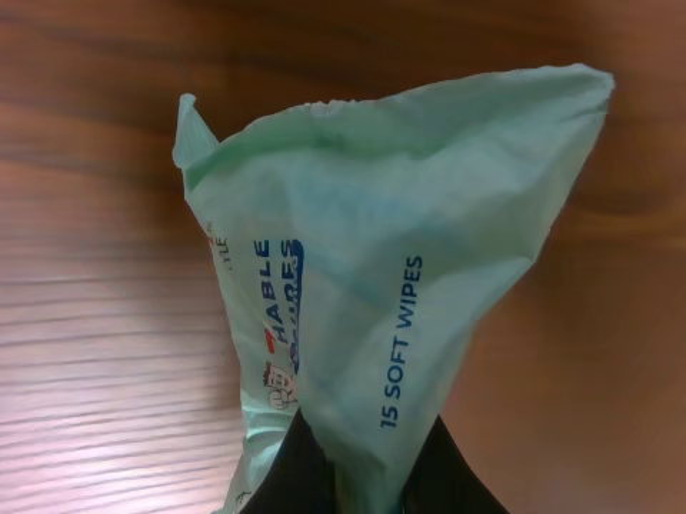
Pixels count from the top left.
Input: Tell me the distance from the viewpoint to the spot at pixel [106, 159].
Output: About 4.9 inches.
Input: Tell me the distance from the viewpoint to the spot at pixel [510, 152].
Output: About 3.4 inches.
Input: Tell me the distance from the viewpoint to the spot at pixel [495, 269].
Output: About 3.4 inches.
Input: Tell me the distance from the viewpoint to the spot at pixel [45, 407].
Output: About 5.1 inches.
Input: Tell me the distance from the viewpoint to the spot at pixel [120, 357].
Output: About 5.3 inches.
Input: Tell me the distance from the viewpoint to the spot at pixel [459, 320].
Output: About 3.2 inches.
